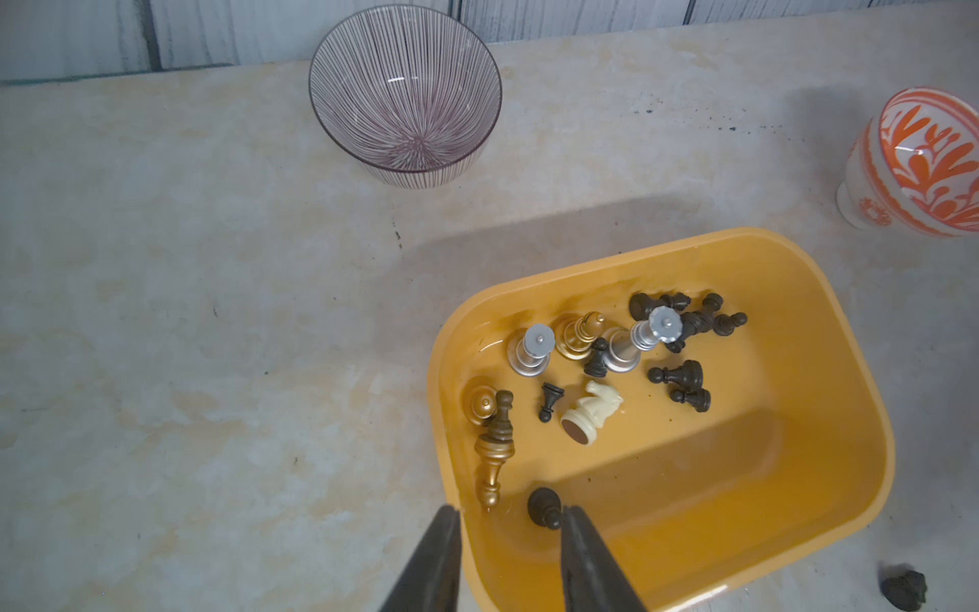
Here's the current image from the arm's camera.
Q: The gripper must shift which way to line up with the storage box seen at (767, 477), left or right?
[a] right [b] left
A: a
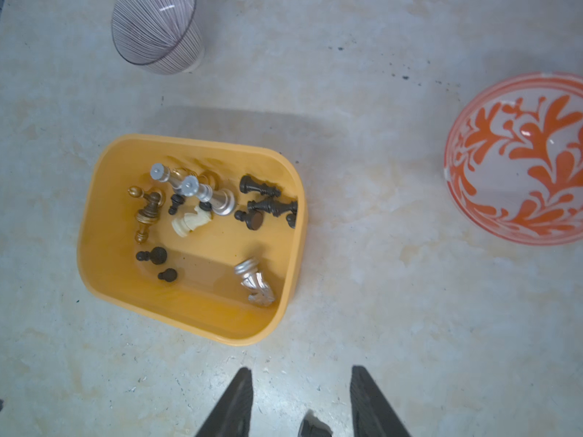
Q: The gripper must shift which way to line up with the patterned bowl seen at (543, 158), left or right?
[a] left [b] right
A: b
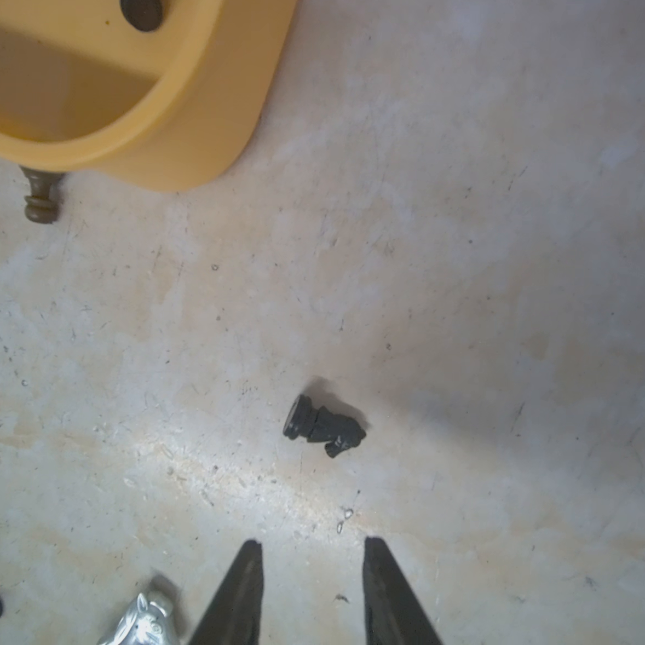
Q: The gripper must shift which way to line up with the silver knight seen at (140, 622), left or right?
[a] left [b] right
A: a
